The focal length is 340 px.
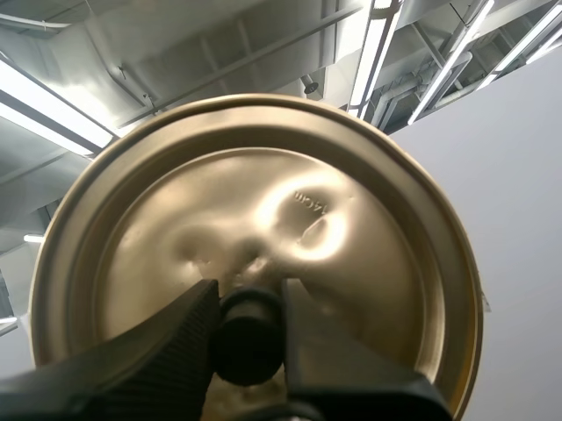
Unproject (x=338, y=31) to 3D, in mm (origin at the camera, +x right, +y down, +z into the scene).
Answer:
(320, -1107, 2110)

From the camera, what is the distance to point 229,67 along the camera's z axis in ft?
6.843

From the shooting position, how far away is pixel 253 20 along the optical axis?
1.855 metres

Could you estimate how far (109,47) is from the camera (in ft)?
5.662

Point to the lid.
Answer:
(352, 263)

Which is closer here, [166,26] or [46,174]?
[166,26]

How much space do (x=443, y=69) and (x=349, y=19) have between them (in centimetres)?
123.0

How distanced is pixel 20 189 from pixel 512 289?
9.467 ft

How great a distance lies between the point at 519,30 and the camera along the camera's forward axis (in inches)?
119.53

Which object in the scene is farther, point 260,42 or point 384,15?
point 260,42

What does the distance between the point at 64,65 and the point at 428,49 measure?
8.720ft

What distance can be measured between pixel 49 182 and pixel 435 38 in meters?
3.176

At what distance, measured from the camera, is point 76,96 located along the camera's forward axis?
6.208 ft

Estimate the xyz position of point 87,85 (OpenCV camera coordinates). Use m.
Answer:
(-1.102, -0.681, 1.863)

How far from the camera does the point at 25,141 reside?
2.008 metres

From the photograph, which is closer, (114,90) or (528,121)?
(528,121)

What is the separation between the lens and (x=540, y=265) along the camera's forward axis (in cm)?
42.5

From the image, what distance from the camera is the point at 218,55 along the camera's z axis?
198.9cm
